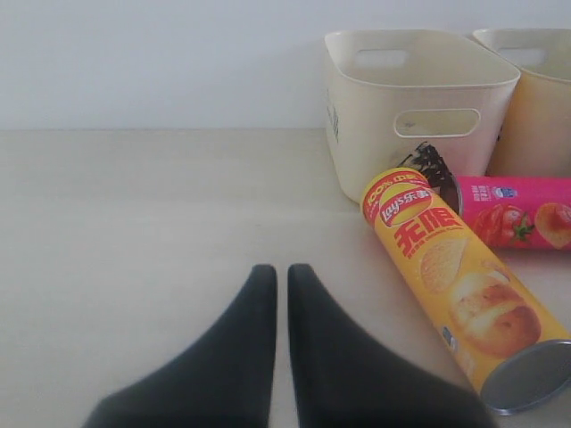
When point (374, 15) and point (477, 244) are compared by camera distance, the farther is point (374, 15).
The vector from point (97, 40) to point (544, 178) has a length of 58.4 cm.
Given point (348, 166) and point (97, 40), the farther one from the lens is point (97, 40).
